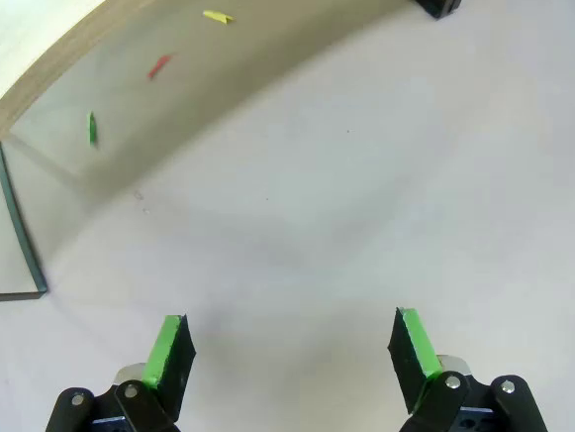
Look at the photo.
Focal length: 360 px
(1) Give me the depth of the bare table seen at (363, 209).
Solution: 23.4 centimetres
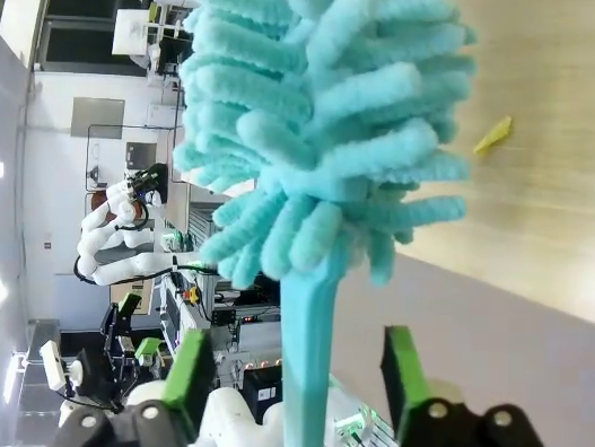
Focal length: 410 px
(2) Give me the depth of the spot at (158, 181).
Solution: 249.2 centimetres
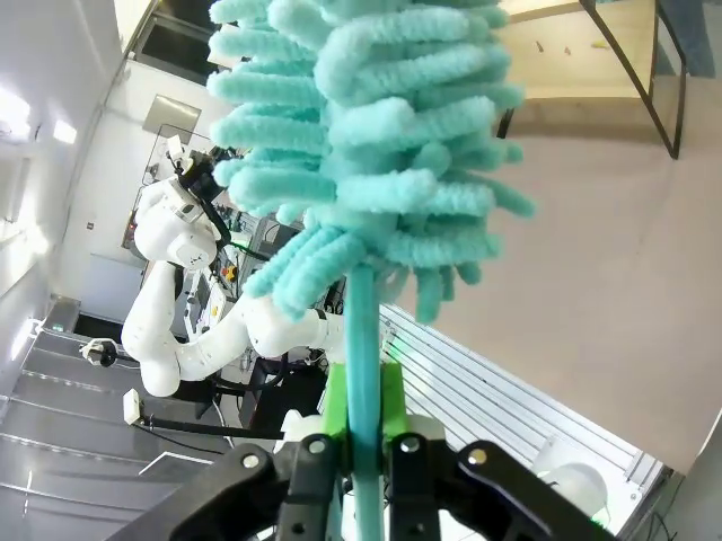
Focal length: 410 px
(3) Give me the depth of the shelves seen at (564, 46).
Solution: 51.6 centimetres
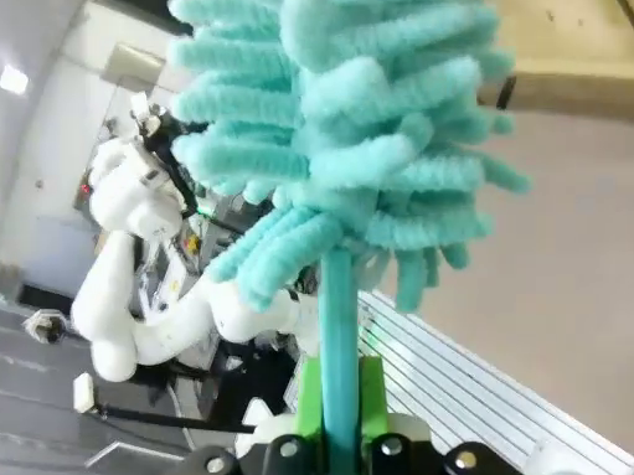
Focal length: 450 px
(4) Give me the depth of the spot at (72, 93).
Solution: 553.5 centimetres
